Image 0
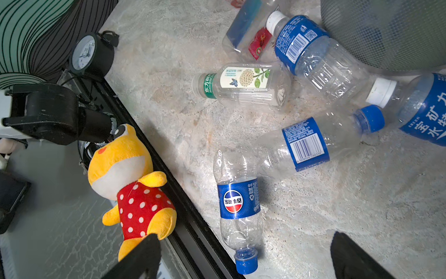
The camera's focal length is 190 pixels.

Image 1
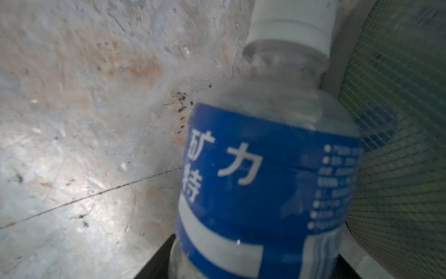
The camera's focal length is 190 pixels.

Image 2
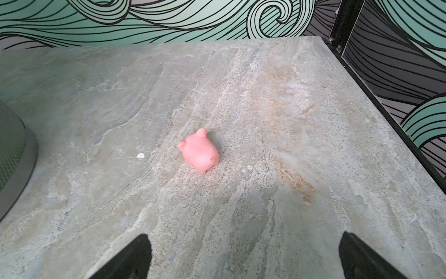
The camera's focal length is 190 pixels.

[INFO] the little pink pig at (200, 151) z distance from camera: 0.194 m
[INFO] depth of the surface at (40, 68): 0.342 m
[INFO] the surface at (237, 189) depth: 0.192 m
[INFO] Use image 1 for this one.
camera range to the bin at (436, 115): 0.061 m
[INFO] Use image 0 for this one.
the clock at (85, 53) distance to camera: 0.497 m
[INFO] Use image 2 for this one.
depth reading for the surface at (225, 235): 0.168 m
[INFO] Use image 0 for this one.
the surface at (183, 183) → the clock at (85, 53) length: 0.398 m
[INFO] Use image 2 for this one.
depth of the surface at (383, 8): 0.291 m
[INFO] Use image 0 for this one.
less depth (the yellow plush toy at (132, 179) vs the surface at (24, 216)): The yellow plush toy at (132, 179)
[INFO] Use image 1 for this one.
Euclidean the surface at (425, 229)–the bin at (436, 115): 0.042 m
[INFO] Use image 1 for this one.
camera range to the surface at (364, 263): 0.154 m
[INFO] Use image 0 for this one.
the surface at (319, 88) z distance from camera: 0.224 m
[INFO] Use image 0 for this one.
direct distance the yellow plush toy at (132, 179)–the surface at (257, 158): 0.212 m
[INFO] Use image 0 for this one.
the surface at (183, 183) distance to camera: 0.357 m
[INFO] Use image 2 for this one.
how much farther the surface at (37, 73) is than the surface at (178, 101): 0.058 m
